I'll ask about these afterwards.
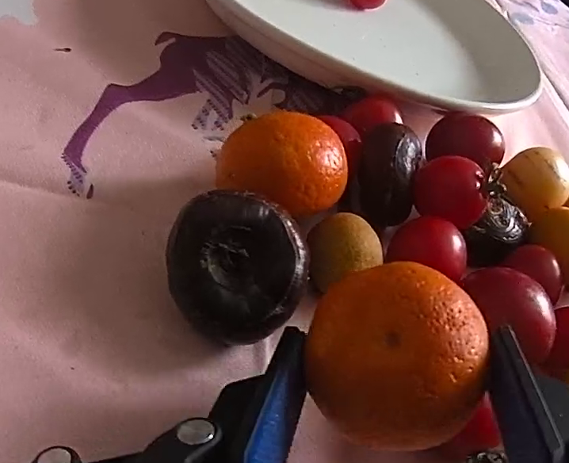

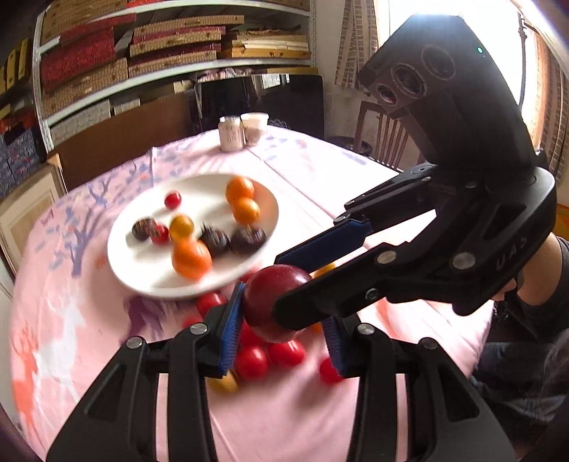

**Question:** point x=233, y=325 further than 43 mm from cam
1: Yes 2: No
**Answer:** 1: Yes

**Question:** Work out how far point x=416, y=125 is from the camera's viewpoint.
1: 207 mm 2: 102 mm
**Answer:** 2: 102 mm

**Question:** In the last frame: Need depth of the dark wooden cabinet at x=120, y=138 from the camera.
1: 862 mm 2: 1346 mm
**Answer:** 1: 862 mm

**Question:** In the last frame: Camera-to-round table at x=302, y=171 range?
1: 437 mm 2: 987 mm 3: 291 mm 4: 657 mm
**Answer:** 1: 437 mm

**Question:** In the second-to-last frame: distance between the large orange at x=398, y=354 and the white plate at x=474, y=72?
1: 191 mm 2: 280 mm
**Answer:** 2: 280 mm

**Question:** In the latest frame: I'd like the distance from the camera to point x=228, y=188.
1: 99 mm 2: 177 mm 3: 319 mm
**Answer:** 3: 319 mm

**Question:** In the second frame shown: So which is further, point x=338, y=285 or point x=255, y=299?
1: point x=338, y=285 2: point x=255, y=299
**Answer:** 2: point x=255, y=299

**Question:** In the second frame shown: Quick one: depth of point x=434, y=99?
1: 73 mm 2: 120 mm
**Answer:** 1: 73 mm

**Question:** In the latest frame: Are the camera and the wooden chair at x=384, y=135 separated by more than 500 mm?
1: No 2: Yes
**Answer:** 2: Yes

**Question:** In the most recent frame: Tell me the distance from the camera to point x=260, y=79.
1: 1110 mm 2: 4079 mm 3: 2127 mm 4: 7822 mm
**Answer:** 1: 1110 mm

